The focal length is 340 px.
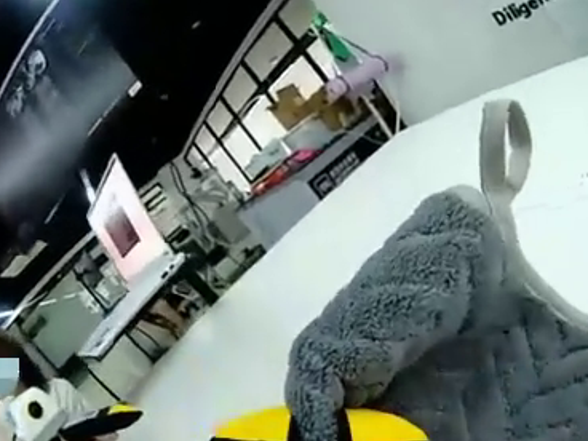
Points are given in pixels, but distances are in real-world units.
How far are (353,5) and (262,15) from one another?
1790mm

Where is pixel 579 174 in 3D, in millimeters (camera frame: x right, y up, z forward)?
(277, 52, 240)

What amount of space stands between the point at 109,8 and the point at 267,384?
3.135 m

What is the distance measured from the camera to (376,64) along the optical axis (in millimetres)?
2118

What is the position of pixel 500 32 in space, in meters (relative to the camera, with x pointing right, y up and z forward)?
(1.398, 1.358, 1.756)

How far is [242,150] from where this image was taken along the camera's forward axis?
5.912 m

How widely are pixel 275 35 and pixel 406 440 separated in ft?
14.675

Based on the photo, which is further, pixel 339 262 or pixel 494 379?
pixel 339 262

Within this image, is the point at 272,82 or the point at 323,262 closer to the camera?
the point at 323,262

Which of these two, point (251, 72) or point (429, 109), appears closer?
point (429, 109)

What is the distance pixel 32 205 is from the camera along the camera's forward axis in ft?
2.174

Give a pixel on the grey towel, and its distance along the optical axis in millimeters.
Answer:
(528, 345), 105 millimeters

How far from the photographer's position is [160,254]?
2.084 feet

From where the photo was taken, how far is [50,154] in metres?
0.602

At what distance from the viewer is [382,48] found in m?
2.371

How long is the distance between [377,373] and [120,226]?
2.423 ft

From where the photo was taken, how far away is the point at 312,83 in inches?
156.63

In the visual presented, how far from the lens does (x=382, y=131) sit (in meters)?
2.631
